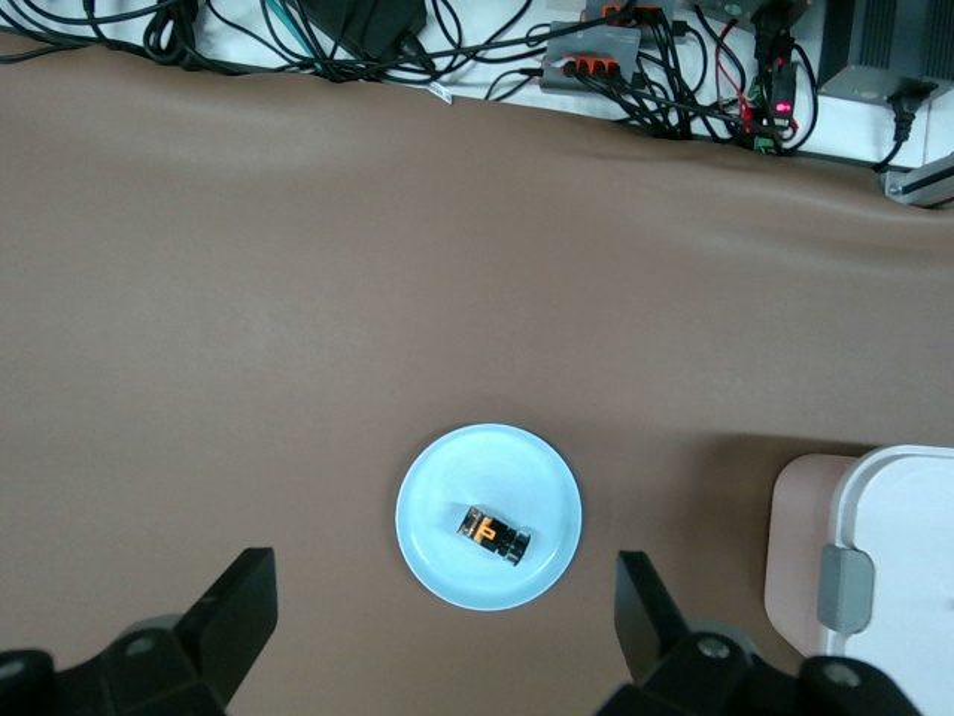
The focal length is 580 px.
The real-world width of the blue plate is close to 187 millimetres.
